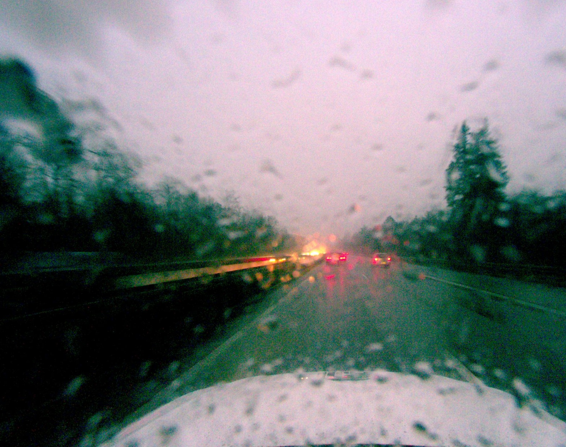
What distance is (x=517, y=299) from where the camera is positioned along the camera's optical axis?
8570 millimetres

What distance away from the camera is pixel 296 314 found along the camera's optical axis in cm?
805

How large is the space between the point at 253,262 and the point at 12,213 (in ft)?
104

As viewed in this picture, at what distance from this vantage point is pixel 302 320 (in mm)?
7124

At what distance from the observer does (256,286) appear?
1156 centimetres

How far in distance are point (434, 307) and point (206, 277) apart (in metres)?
6.94

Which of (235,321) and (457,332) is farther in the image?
(235,321)

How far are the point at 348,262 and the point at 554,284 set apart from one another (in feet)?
53.1

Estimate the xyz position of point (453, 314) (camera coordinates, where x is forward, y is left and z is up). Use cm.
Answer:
(689, -405, -213)

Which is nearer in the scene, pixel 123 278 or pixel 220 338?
pixel 220 338

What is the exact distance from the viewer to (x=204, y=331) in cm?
685

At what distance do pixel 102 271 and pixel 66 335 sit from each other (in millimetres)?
1401

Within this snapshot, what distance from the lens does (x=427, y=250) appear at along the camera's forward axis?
31148 mm

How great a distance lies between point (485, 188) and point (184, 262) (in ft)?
216

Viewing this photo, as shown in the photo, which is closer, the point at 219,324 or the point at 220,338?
the point at 220,338

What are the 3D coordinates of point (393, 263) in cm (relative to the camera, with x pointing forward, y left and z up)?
(2805, -1026, -361)

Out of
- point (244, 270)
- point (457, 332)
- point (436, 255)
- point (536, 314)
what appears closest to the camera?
point (457, 332)

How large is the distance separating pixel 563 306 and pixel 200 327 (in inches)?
339

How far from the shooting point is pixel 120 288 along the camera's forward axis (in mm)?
6663

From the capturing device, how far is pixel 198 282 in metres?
9.23

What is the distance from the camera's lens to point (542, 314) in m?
6.45

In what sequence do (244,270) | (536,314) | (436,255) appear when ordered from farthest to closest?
(436,255)
(244,270)
(536,314)

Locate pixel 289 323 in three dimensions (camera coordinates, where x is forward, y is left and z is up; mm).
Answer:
(6739, -157, -2115)
